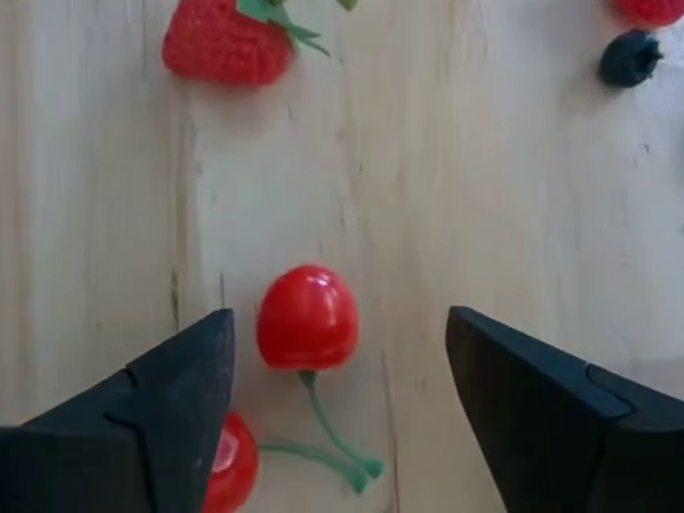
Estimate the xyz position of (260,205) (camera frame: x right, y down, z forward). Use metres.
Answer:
(-0.023, -0.014, 0.125)

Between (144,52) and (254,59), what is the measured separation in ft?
0.13

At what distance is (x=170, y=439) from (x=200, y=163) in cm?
8.1

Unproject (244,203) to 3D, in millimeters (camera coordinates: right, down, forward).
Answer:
(-27, -15, 124)

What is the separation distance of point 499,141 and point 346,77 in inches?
1.89

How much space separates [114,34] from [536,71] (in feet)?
0.41

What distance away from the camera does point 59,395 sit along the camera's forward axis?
0.361ft

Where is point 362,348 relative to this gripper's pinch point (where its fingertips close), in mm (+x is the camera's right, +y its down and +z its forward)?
(3, 6, 12)

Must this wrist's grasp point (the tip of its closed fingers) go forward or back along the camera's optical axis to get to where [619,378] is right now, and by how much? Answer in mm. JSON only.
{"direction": "back", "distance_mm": 35}

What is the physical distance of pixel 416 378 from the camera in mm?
123

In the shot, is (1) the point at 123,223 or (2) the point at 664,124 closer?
(1) the point at 123,223

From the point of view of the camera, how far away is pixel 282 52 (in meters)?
0.11

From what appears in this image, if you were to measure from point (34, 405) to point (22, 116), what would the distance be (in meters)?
0.08

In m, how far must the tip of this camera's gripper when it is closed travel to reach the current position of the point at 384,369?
0.02

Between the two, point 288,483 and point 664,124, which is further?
point 664,124

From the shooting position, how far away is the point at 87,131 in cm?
12.2

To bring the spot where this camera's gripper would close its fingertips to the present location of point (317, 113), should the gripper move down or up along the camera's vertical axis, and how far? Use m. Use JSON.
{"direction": "up", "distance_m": 0.059}

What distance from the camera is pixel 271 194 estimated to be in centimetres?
12.6

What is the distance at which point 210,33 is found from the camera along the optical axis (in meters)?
0.11

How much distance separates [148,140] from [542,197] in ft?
0.37

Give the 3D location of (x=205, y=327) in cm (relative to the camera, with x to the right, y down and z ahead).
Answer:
(-2.7, 1.4, 9.0)

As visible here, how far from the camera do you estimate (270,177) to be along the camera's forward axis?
0.415ft

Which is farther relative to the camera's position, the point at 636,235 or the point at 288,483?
the point at 636,235

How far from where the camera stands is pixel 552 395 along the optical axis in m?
0.07

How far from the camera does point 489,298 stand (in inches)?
5.08
